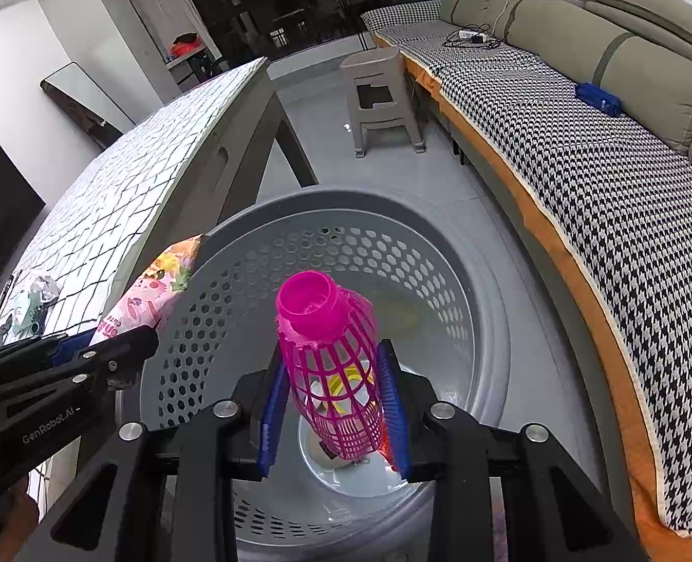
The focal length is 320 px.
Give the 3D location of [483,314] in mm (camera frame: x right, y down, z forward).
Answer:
(65, 16, 138)

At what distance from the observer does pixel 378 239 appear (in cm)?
24.9

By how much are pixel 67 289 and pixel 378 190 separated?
36.0 cm

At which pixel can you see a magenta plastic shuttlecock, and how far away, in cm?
[326,348], 10.1 cm

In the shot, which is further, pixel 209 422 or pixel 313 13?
pixel 313 13

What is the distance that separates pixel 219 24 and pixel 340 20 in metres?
1.377

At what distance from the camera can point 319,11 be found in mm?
2494

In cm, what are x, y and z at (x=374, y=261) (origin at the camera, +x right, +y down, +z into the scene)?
(2.5, -1.7, 27.3)

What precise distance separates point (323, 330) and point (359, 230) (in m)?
0.167

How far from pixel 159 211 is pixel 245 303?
0.442 feet

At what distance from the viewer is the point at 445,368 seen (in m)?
0.238

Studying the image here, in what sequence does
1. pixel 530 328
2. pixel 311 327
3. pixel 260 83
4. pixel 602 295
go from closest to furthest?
1. pixel 311 327
2. pixel 602 295
3. pixel 260 83
4. pixel 530 328

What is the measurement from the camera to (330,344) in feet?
0.331

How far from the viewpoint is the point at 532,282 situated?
85.5cm

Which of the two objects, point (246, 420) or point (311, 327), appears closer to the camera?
point (246, 420)

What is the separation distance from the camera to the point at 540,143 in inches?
22.92

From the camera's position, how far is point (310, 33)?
272.5 cm

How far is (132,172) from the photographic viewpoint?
42.5cm

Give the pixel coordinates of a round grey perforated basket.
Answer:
(480, 338)
